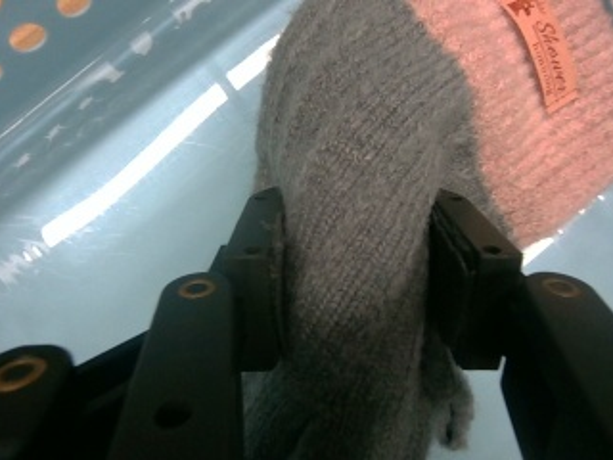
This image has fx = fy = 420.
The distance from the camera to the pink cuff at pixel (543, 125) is 11.3 centimetres.
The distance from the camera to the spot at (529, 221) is 11.6 centimetres.
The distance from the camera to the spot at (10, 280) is 13.7 centimetres.
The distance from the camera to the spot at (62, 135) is 13.6 centimetres.
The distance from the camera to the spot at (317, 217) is 8.5 centimetres.
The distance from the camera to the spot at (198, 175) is 13.9 centimetres.
